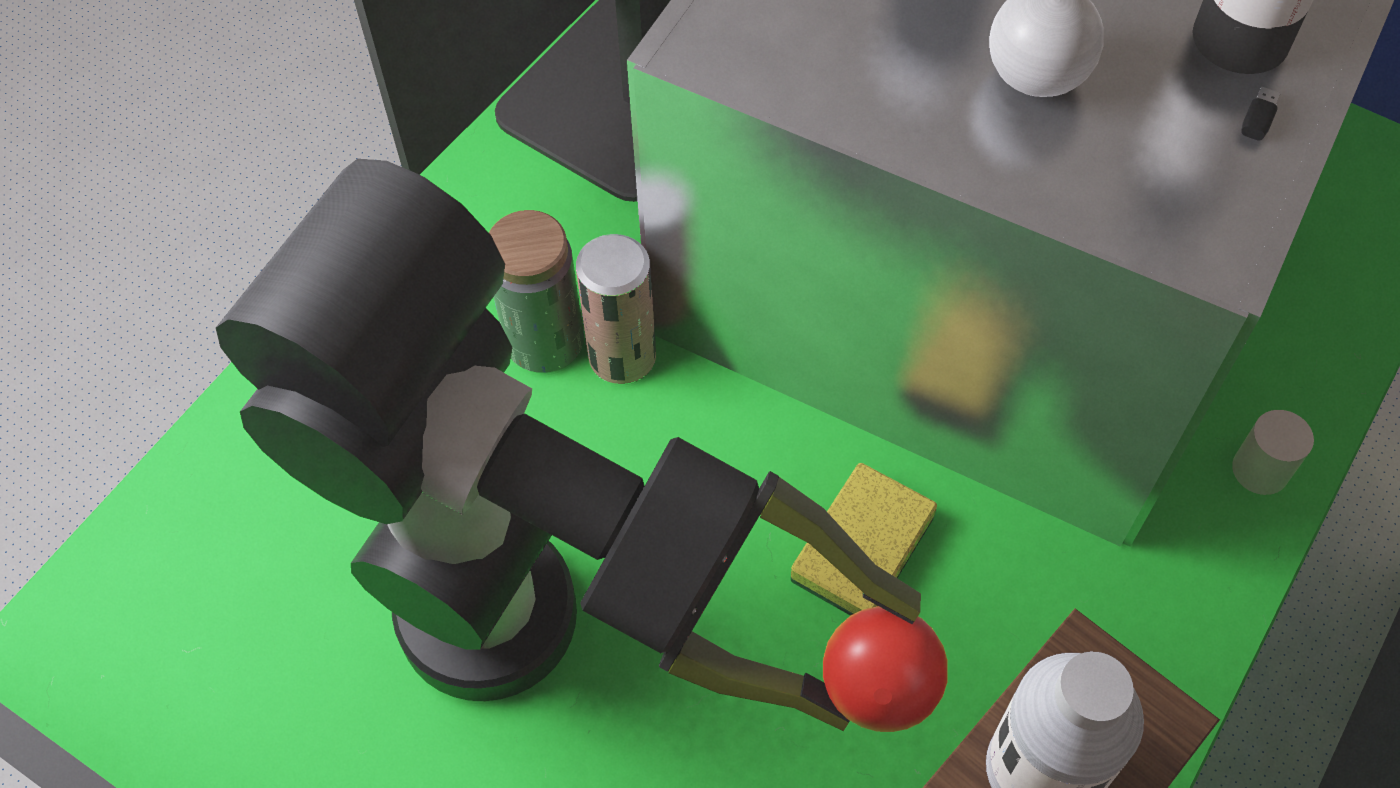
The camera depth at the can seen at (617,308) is 110.2 cm.
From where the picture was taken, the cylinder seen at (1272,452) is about 110.3 cm away.
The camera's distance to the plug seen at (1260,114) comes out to 91.6 cm.
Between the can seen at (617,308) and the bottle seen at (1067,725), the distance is 54.1 cm.
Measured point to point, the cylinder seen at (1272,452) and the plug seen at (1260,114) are 29.1 cm apart.
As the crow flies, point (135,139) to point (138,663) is 124.2 cm.
